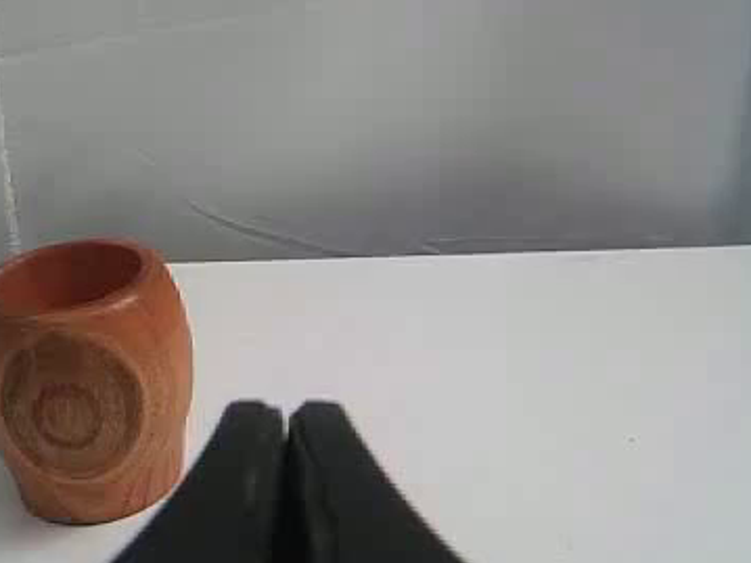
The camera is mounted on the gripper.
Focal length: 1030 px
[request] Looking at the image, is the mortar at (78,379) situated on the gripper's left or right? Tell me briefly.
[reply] From what I can see, left.
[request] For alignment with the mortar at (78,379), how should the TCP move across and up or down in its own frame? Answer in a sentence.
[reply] It's 3.2 inches to the left and 5.5 inches down.
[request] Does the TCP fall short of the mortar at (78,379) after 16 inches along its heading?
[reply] nope
